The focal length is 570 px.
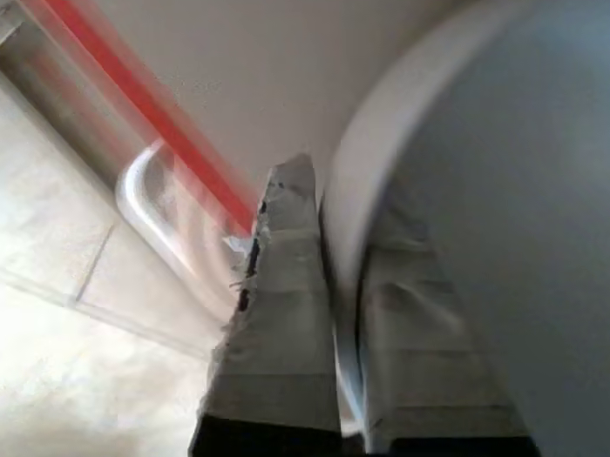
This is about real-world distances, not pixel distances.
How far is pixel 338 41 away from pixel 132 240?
53.1 cm

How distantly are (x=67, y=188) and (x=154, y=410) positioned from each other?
0.283m

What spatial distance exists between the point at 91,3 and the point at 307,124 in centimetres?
6.2

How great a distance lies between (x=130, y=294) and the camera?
644 mm

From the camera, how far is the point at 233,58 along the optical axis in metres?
0.144

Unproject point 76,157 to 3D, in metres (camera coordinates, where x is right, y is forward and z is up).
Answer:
(-0.206, 0.498, 0.064)

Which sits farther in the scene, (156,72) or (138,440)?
(138,440)

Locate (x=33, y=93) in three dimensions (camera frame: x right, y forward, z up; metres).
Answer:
(-0.245, 0.495, 0.122)

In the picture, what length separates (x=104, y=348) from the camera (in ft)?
2.132

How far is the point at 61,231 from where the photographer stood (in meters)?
0.613

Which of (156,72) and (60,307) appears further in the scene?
(60,307)

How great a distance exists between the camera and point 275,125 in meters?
0.151

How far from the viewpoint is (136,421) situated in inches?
26.61

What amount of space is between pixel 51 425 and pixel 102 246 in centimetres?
22.2

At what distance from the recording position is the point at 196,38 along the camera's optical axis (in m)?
0.142

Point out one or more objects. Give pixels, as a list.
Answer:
- dish (599,195)

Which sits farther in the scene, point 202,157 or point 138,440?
point 138,440

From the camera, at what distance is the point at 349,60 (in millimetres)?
149
